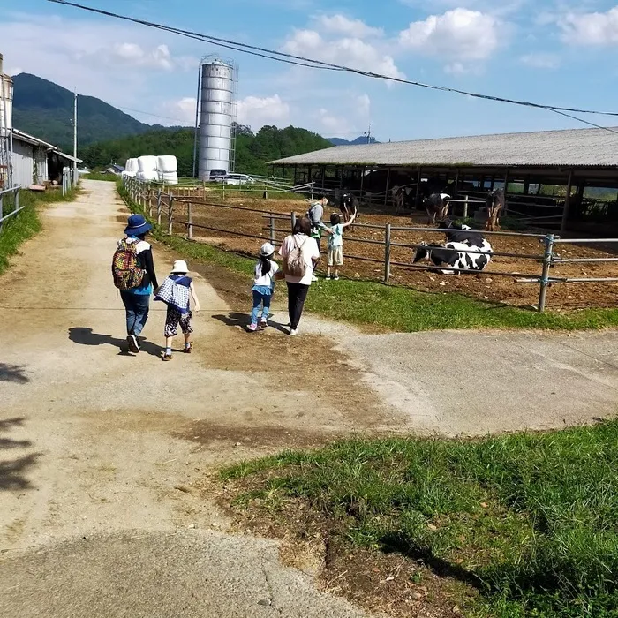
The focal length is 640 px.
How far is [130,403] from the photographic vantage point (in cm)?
562

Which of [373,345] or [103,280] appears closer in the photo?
[373,345]

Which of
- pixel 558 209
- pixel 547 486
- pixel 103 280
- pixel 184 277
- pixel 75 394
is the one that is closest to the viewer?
pixel 547 486

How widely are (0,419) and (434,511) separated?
340cm

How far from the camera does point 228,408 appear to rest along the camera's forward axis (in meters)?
5.64

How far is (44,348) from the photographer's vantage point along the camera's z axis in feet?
23.1

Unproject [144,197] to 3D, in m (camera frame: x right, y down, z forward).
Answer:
(-6.70, -4.54, 26.11)

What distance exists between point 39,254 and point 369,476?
1093 cm

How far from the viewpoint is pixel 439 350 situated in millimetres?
7801

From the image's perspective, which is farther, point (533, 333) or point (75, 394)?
point (533, 333)

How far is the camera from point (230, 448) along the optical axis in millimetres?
4820

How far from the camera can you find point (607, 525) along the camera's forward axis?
146 inches

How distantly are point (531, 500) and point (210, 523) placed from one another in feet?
6.53

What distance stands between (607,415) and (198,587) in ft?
14.0

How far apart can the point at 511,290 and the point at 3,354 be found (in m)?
8.35

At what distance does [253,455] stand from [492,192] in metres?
18.2

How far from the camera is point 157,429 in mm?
5098

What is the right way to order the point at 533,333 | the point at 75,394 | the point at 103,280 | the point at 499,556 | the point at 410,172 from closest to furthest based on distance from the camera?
the point at 499,556
the point at 75,394
the point at 533,333
the point at 103,280
the point at 410,172

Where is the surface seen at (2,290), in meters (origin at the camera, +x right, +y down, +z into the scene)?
(-4.61, -0.27, 9.64)

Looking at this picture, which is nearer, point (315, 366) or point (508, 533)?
point (508, 533)

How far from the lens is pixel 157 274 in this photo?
11789 mm

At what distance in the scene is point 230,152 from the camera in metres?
72.9

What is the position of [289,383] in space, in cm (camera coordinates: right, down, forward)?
(-20, 74, 640)
